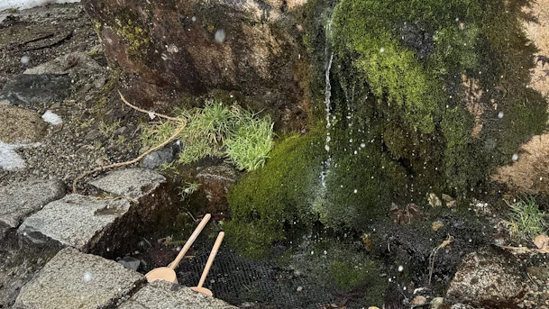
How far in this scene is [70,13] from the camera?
6213 millimetres

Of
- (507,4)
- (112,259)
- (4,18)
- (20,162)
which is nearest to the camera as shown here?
(507,4)

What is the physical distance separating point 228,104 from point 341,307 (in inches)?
52.5

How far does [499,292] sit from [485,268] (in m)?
0.12

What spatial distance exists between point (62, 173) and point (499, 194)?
2189 mm

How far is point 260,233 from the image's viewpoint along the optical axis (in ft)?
11.0

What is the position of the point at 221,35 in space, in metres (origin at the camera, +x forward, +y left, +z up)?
(3.59, 0.26, 0.58)

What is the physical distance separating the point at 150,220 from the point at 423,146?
4.31 ft

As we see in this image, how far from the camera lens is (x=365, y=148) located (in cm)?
325

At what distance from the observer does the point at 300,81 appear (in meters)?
3.44

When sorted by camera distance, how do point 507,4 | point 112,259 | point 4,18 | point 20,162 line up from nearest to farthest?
point 507,4
point 112,259
point 20,162
point 4,18

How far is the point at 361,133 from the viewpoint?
128 inches

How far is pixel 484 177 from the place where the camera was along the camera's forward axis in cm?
302

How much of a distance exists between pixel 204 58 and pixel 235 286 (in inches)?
48.1

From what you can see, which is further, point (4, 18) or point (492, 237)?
point (4, 18)

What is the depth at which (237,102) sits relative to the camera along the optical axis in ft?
12.4

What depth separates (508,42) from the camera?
2832 mm

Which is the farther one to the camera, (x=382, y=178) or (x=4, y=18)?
(x=4, y=18)

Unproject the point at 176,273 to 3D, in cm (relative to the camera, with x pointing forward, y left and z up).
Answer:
(325, 41, -50)

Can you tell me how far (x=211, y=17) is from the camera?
11.7 ft

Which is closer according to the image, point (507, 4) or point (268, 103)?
point (507, 4)

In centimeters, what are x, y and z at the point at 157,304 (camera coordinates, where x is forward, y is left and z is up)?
(285, 43, -56)

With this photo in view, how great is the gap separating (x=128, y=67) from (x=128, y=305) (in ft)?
5.63
